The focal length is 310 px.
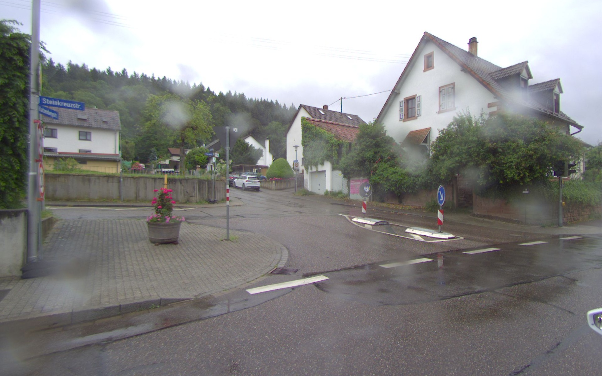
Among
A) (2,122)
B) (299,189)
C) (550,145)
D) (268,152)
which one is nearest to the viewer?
(2,122)

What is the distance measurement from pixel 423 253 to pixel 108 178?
1455cm

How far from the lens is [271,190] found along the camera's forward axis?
30773 mm

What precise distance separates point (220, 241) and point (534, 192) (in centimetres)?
1454

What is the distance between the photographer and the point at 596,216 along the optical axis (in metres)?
17.6

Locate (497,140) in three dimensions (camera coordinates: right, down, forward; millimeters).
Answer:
(9062, -2231, 14392)

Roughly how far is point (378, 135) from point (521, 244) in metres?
12.4

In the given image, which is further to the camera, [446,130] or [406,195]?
[406,195]

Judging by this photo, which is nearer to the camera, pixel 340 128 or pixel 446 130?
pixel 446 130

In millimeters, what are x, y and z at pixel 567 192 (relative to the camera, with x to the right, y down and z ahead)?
(14180, 128, 16606)

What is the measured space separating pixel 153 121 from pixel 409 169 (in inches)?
737

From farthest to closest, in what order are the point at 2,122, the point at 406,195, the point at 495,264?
the point at 406,195
the point at 495,264
the point at 2,122

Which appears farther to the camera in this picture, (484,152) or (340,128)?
(340,128)

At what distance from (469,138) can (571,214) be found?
25.0 ft

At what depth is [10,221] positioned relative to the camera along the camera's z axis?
5.02m

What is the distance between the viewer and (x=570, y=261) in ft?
21.5

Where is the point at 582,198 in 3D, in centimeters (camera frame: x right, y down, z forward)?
(1635, 47, 1808)

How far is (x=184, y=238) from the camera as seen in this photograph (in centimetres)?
789

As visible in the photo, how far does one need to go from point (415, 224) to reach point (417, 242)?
0.68m

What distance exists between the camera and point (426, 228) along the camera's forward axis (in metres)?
10.5

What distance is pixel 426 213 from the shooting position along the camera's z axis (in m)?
10.5

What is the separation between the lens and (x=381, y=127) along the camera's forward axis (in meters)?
23.4

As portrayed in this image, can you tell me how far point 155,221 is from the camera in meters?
7.29
